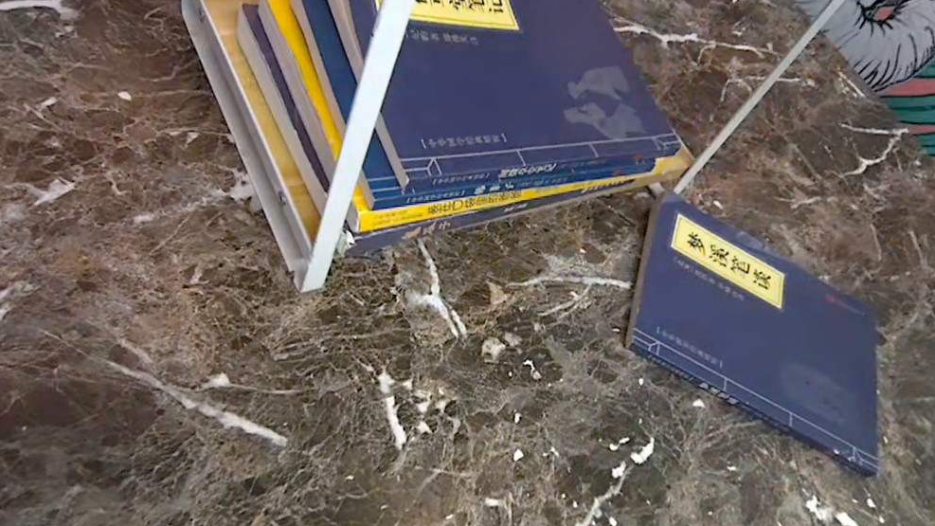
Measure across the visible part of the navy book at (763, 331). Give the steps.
Real size ≈ 19.0 cm
Edges: (640, 265), (877, 393)
Apparent size = √((877 − 640)² + (393 − 265)²) = 269 px
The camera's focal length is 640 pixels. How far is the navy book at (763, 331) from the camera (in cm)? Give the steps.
Distance from the camera = focal length × real size / apparent size = 640 × 19.0 / 269 = 45.2 cm
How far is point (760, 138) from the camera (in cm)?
58.5
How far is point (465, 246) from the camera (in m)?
0.394
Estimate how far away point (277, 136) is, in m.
0.333
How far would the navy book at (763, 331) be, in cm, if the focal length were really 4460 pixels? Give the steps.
Distance from the camera = focal length × real size / apparent size = 4460 × 19.0 / 269 = 315.0 cm
